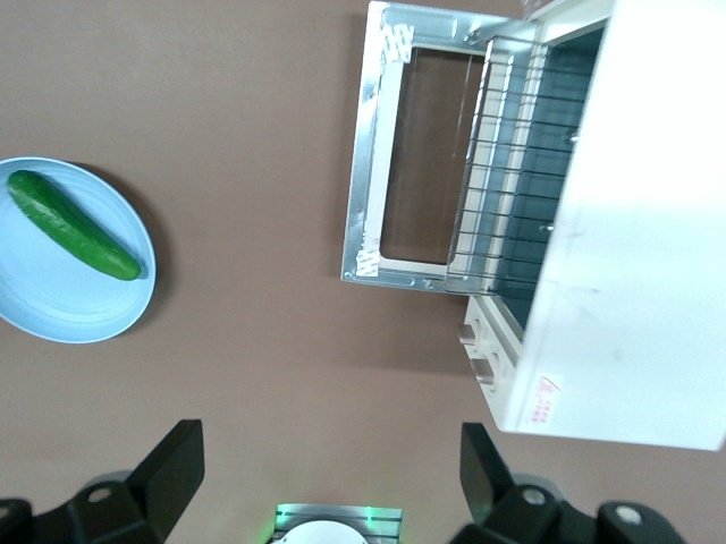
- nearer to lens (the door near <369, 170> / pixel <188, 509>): the door near <369, 170>
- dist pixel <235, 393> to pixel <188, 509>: 0.24 m
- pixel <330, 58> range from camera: 0.46 m
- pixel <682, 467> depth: 0.67 m
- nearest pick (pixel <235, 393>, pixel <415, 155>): pixel <415, 155>
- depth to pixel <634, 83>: 0.28 m
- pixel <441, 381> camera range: 0.61 m
